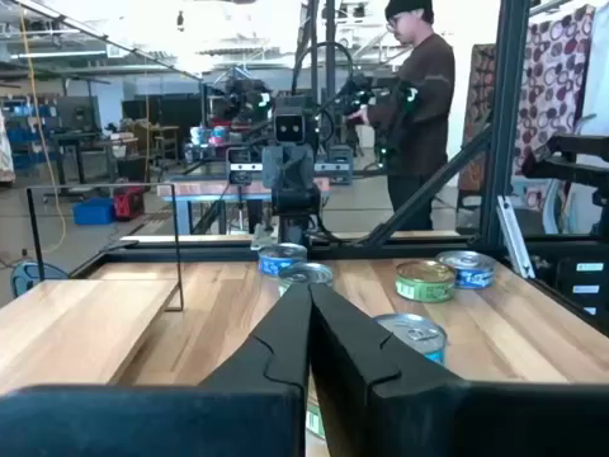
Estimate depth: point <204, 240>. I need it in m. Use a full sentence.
Point <204, 240> appears at a camera distance of 0.850 m.

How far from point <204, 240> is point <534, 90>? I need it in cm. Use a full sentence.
Going straight from point <534, 90> to point <204, 240> covers 274.6 cm.

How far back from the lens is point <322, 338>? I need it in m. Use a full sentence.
From where the picture was taken, point <322, 338> is about 0.084 m away.

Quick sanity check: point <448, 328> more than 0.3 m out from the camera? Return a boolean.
True

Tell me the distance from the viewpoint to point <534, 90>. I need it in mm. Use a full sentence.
In camera coordinates, point <534, 90> has a depth of 2790 mm.

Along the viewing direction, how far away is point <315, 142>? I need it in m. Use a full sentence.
From the viewpoint of this photo, point <315, 142> is 0.618 m away.

